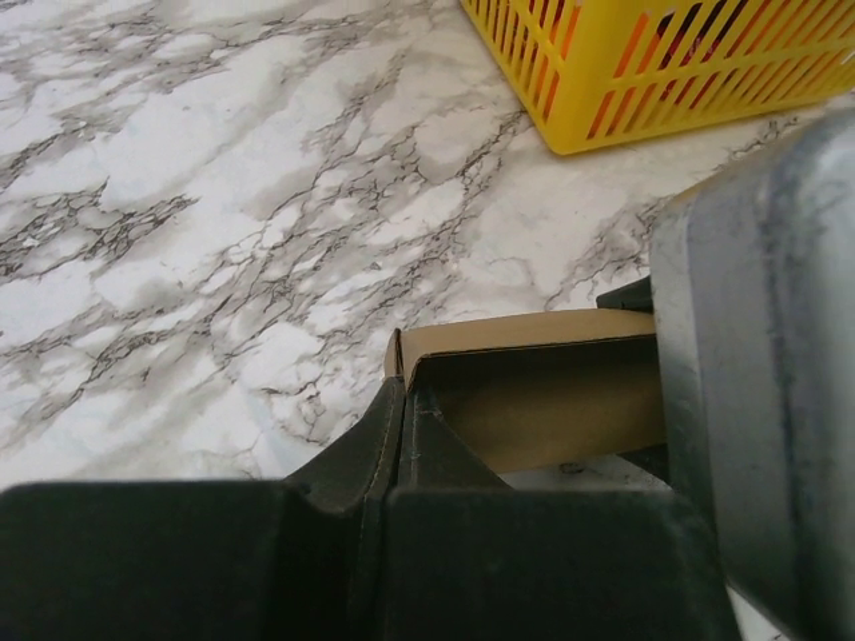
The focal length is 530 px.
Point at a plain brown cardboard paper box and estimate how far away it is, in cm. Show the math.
Position in the image: (551, 387)
Edges: (516, 317), (535, 466)
Span in the image = √((535 - 516)² + (466 - 317)²) = 150 px
Actual span ≈ 4.8 cm
Depth = focal length × actual span / span in the image = 530 × 4.8 / 150 = 17.0 cm
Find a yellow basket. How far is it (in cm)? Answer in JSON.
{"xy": [607, 72], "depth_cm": 28.0}
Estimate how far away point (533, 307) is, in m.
0.299
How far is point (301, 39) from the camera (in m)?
0.392
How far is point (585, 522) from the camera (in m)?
0.032
